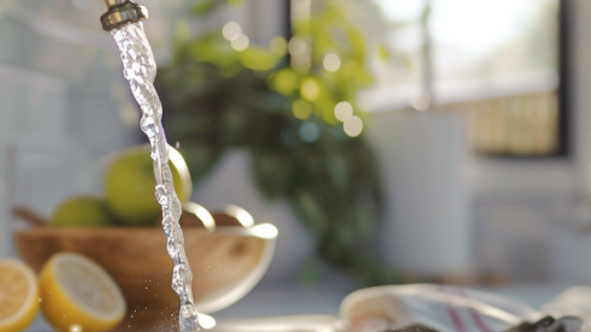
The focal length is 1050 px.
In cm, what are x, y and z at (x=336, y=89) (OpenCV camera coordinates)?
(8, -15, 206)

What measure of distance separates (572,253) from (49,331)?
1.53 metres

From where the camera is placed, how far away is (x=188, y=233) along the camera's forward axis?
1.19m

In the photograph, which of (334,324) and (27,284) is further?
(334,324)

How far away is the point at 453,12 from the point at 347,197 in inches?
33.6

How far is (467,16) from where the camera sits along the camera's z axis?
268 centimetres

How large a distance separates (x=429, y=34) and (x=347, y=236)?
0.86m

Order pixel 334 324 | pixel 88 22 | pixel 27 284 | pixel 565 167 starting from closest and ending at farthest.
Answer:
1. pixel 27 284
2. pixel 334 324
3. pixel 88 22
4. pixel 565 167

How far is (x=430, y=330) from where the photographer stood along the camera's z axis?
108cm

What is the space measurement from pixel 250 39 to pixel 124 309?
1.51 metres

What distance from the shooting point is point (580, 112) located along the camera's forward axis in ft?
8.57

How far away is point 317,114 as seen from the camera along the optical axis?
2.02m

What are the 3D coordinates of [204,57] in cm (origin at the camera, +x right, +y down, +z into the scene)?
(-18, -21, 205)

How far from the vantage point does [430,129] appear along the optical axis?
209 cm

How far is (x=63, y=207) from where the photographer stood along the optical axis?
4.13ft

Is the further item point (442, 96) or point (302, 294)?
point (442, 96)

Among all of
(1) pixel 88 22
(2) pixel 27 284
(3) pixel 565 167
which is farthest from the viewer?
(3) pixel 565 167

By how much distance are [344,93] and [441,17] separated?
27.2 inches

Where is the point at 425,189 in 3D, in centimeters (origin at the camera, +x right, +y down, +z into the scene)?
(25, 5, 209)

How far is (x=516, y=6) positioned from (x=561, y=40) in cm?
14

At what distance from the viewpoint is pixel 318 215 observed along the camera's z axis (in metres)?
1.92

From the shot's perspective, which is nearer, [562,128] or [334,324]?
[334,324]

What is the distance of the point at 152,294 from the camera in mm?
1212
